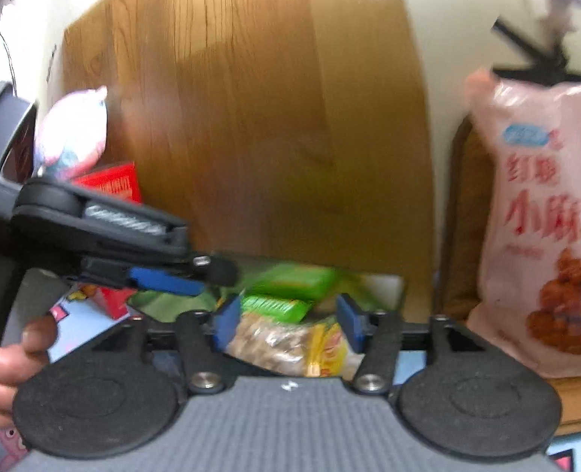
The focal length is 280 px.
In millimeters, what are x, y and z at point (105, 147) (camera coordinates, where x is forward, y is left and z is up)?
(383, 314, 148)

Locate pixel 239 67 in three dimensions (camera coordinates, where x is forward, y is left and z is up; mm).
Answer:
(248, 52, 174)

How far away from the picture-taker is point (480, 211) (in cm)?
21.2

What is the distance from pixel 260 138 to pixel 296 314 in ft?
0.573

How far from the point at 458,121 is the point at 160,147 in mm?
356

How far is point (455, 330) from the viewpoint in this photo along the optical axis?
7.7 cm

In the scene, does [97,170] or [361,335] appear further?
[97,170]

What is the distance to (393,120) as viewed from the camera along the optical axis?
0.691 ft

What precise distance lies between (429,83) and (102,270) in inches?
11.69

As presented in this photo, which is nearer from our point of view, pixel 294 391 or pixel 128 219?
pixel 294 391

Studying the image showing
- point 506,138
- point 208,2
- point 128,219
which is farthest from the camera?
point 208,2

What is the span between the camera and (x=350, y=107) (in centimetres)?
22.1

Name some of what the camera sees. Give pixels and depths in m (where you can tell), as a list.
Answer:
- pink plush toy (72, 130): 0.289 m
- nut-bar packet (279, 341)

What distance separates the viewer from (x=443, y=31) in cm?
17.5

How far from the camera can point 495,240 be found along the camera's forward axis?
0.570 feet

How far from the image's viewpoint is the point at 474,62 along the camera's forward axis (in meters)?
0.178

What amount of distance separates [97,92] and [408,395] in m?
0.503

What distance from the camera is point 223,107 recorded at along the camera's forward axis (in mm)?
274
